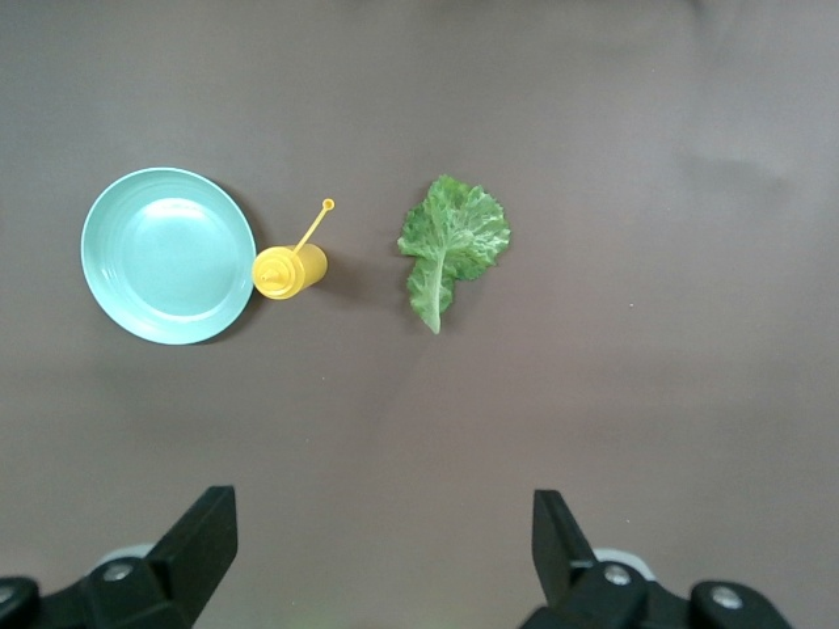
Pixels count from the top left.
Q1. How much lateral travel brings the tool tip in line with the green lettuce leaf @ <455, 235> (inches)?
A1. 2.0 in right

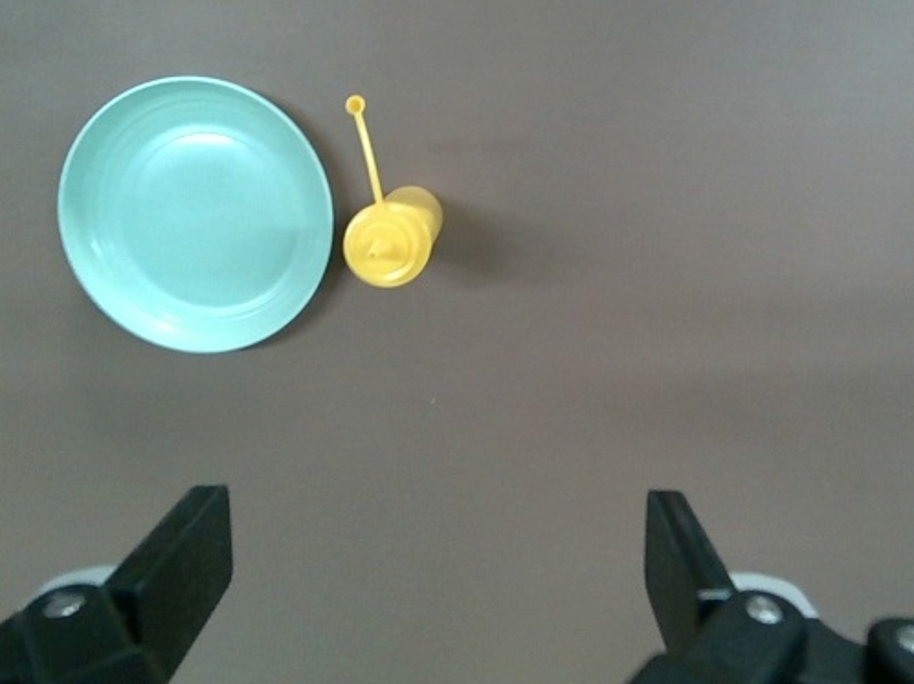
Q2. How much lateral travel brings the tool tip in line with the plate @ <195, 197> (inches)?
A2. 8.0 in left

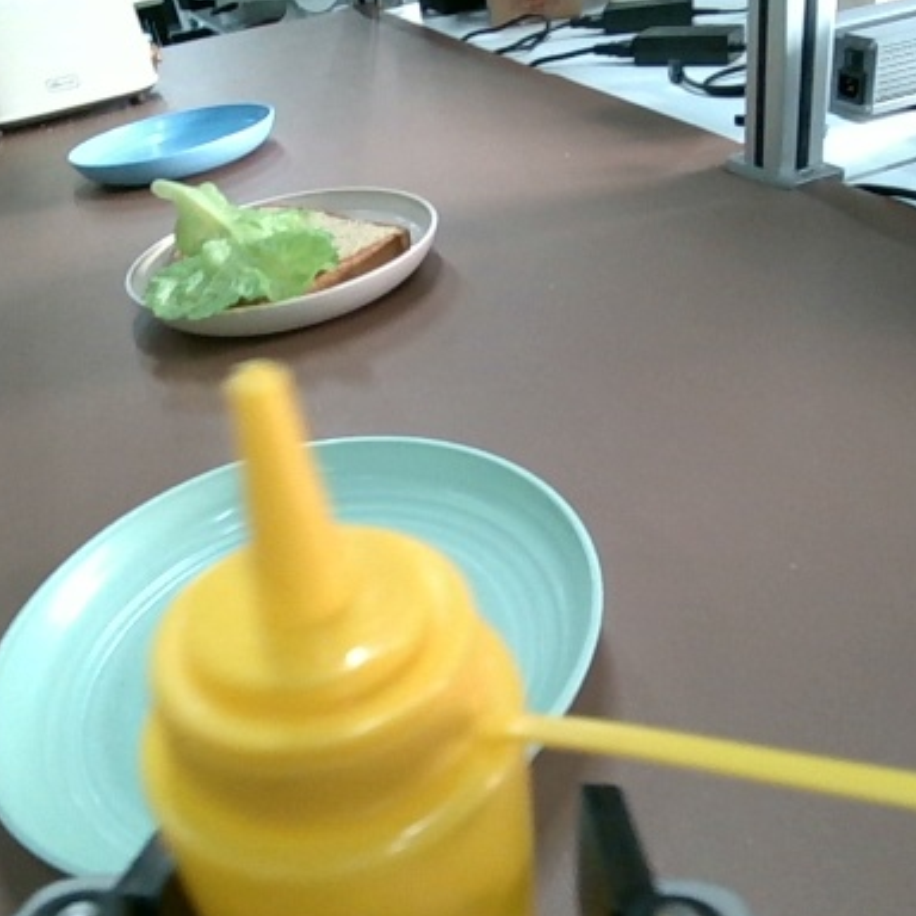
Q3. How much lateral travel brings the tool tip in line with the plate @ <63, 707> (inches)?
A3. 4.7 in left

